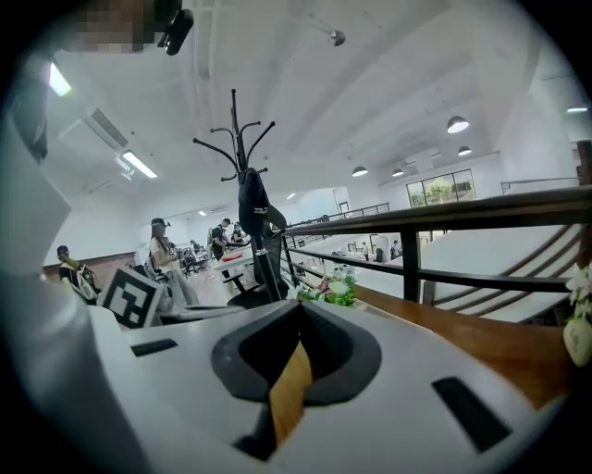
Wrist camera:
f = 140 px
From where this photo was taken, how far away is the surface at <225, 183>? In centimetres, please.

~373.1 cm.

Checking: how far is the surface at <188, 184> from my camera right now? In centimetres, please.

~326.1 cm.

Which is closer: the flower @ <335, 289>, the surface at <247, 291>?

The flower @ <335, 289>.

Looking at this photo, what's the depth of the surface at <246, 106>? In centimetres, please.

~212.7 cm.

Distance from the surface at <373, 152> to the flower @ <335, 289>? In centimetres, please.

~600.0 cm.

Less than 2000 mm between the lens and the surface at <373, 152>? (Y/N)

N.

